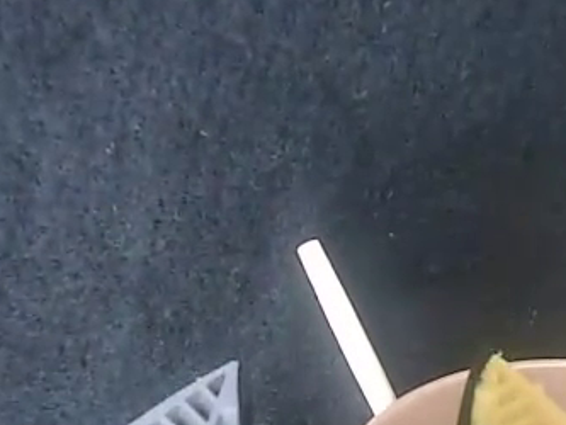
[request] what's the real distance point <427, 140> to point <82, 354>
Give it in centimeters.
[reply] ~8 cm
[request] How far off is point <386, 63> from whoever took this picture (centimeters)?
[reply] ~15 cm
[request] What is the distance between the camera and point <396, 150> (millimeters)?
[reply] ~149 mm
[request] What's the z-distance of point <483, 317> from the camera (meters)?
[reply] ~0.16 m
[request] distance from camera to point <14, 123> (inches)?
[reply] ~6 in
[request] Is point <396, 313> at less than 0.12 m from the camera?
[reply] no
